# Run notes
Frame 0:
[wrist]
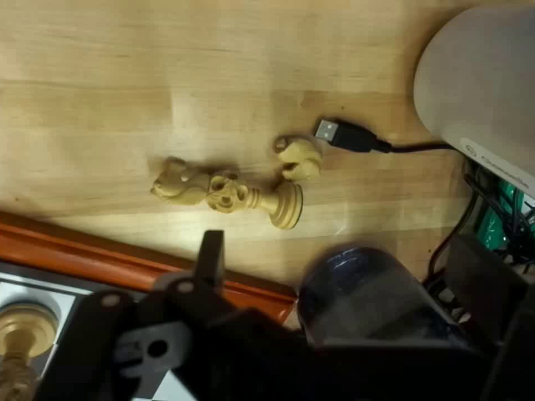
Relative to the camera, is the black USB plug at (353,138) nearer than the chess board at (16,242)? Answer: no
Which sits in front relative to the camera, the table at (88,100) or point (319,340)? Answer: table at (88,100)
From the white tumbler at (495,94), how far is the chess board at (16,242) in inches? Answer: 10.1
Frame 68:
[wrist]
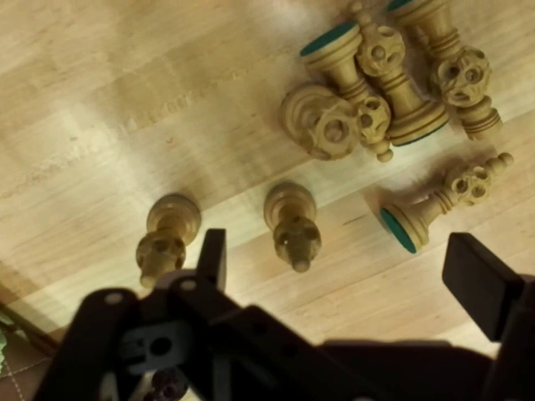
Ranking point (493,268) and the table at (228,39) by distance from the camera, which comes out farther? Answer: table at (228,39)
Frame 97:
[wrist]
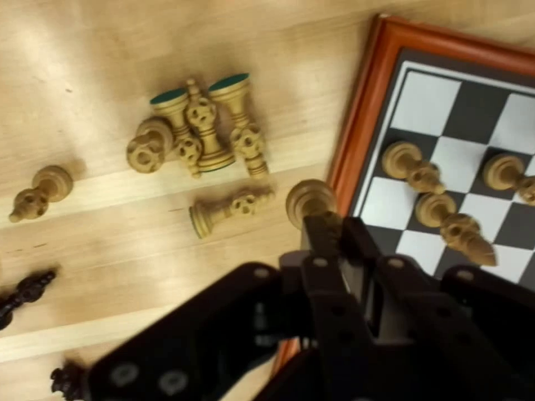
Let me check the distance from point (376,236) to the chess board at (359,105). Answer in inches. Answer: 4.2
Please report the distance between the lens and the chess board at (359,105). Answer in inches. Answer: 11.9
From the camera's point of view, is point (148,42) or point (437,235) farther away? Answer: point (437,235)
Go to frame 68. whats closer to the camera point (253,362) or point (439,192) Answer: point (253,362)
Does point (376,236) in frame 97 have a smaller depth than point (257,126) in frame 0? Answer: no
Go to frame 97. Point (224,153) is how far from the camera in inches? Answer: 11.8
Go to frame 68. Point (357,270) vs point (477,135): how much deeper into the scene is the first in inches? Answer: 1.5
